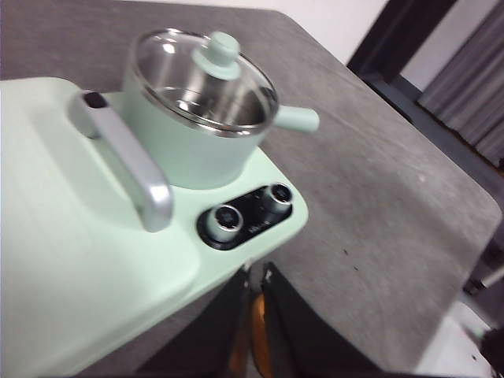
Q: If told to leave out the narrower object, which of the knob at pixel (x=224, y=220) or the lid would you keep?
A: the lid
Q: After a quarter turn clockwise of the image, which of the lid or the knob lies closer to the right edge?
A: the lid
Q: Someone mistakenly called the bigger of these two the smaller one. Which did they call smaller, the knob or the lid?
A: the lid
Q: With a gradient filter shading the upper part of the frame, which of the knob or the lid receives heavier shading?
A: the lid
